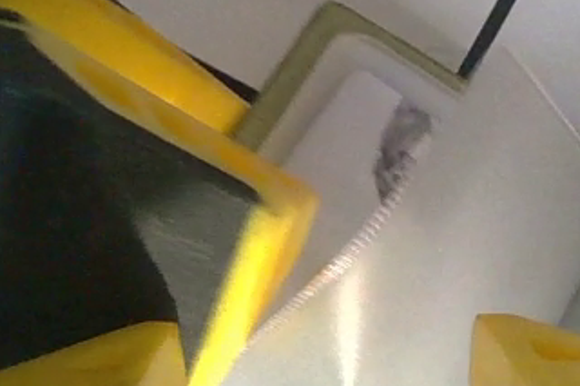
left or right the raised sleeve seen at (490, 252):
right
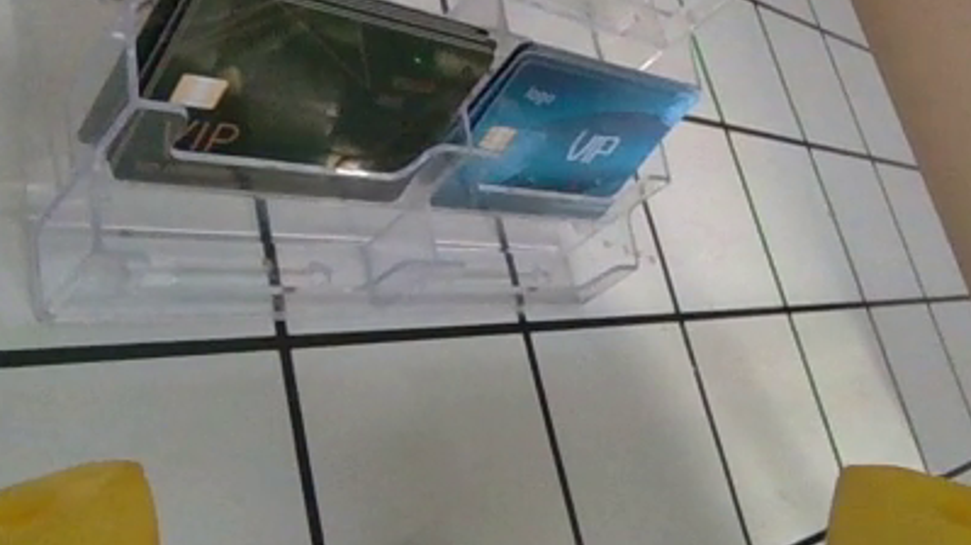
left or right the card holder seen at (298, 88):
left
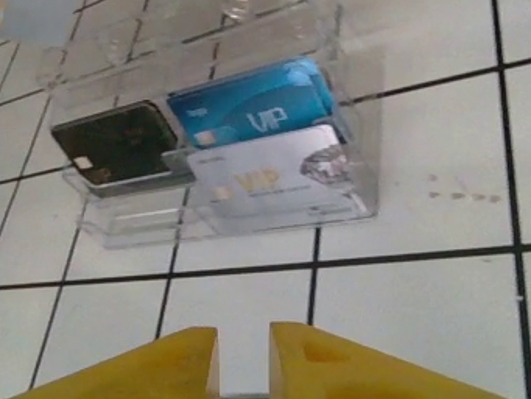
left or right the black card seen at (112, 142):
left
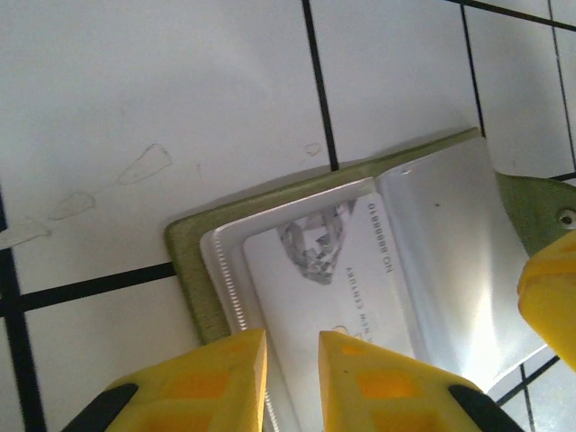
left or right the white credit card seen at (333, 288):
right
